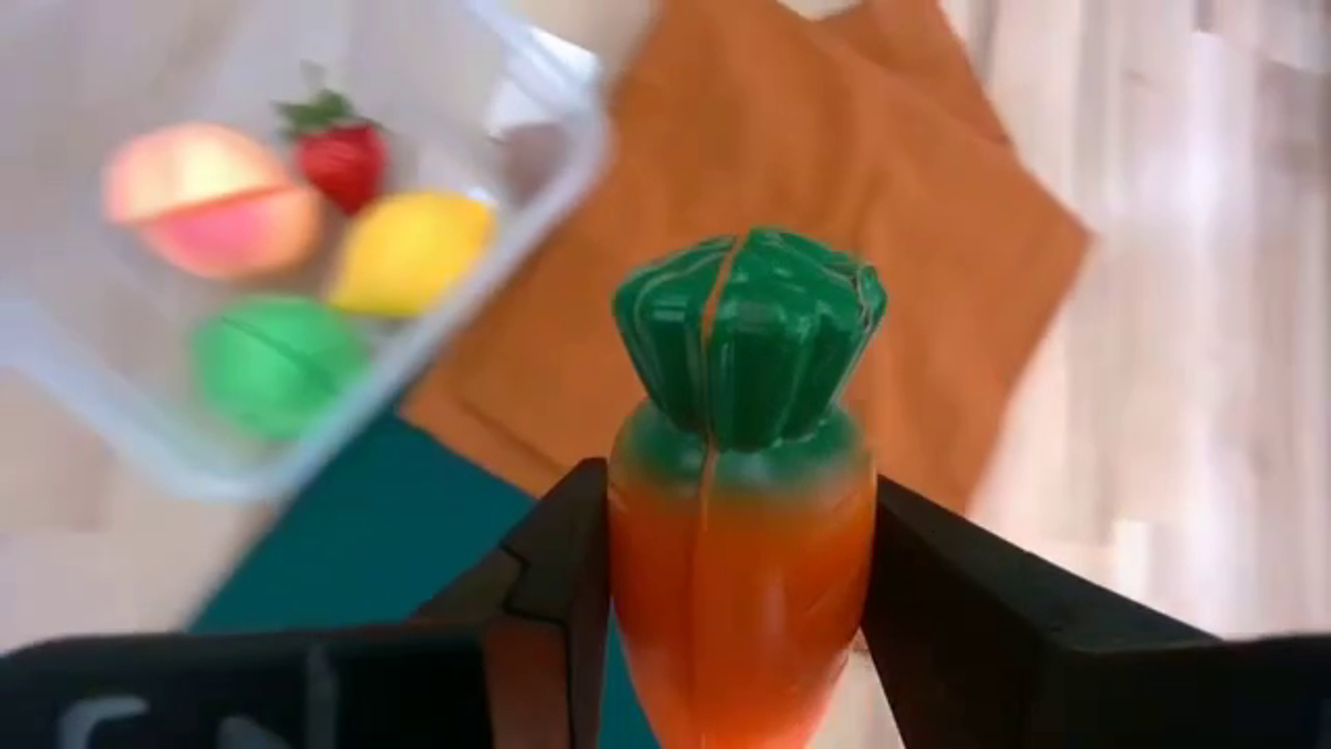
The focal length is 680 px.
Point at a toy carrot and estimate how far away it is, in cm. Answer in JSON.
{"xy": [741, 519], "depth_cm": 8.1}
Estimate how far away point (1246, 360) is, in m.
0.349
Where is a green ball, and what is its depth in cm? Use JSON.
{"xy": [273, 363], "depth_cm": 20.5}
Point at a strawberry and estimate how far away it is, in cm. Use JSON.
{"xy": [340, 152], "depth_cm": 23.4}
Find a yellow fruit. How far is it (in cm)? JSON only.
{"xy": [412, 248], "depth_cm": 22.6}
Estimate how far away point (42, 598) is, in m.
0.224
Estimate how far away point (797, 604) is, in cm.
8.3
